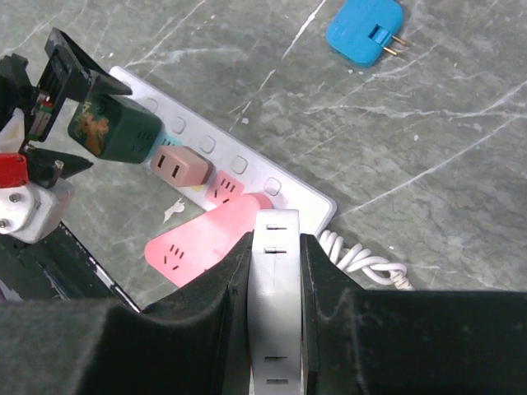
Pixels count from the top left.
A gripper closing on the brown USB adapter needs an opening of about 5.4 cm.
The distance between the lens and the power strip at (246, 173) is 35.6 cm.
